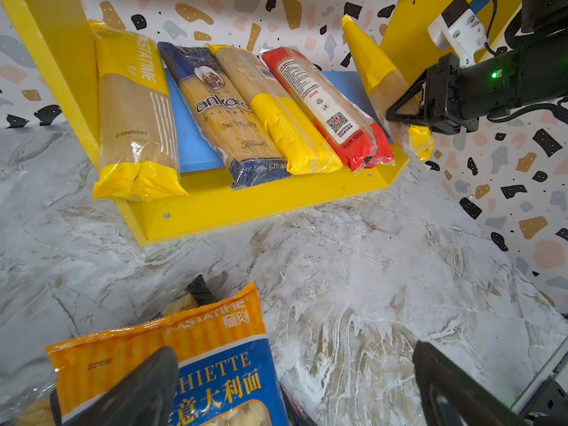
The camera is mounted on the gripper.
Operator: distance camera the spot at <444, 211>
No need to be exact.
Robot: 545 mm
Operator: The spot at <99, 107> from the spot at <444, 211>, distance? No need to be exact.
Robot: 641 mm
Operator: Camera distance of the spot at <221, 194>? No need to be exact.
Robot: 441 mm
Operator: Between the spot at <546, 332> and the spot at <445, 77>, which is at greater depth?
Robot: the spot at <546, 332>
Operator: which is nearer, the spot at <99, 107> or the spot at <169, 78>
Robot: the spot at <99, 107>
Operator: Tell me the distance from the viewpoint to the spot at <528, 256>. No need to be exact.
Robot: 522 mm
